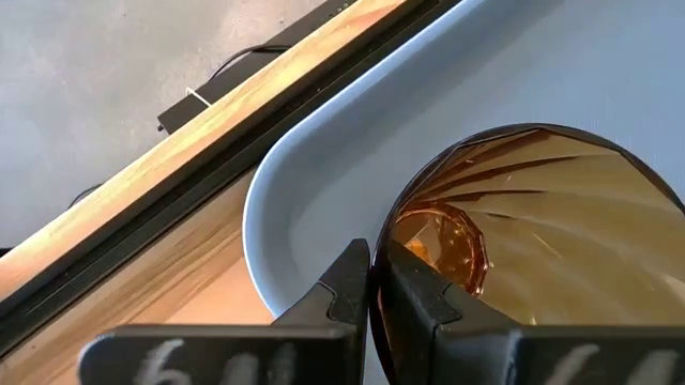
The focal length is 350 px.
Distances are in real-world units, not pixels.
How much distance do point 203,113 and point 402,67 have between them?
0.361 feet

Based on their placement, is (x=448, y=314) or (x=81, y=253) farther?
(x=81, y=253)

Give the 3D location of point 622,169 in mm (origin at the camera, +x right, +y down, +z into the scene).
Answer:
(86, -8, 106)

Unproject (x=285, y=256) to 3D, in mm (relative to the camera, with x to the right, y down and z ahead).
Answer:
(-32, 33, 186)

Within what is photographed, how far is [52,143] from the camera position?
1.093 m

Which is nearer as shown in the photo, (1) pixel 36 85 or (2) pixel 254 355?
(2) pixel 254 355

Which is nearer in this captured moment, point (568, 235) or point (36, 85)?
point (568, 235)

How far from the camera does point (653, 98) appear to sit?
211 mm

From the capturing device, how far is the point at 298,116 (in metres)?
0.189

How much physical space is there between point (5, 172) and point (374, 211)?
1.408m

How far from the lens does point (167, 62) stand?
1.132 meters

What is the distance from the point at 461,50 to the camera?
200mm

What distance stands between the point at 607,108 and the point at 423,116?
4.52 inches

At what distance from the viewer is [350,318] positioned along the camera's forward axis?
0.199 ft

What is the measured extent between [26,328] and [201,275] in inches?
3.69

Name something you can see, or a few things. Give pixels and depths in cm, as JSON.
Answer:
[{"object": "amber patterned cup", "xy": [514, 235], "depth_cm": 12.0}]

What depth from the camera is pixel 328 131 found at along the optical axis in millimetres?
183

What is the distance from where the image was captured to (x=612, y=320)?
0.101 m
